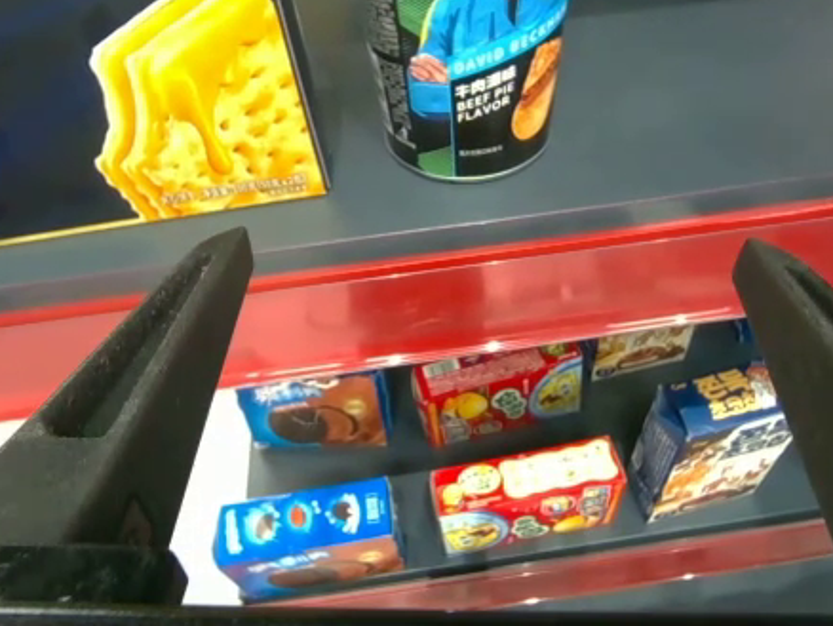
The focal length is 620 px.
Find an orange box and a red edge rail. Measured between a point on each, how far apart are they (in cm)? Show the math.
Orange box: pixel (525, 495), depth ≈ 46.0 cm
Red edge rail: pixel (390, 313), depth ≈ 21.5 cm
Offset in the image plane ≈ 16.5 cm
Depth offset = 46.0 - 21.5 = 24.5 cm
Straight-line distance = sqrt(offset in the image plane^2 + depth offset^2) = sqrt(16.5^2 + 24.5^2) = 29.5 cm
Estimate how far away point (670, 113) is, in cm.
24.9
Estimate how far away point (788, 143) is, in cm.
23.6
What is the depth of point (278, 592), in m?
0.479
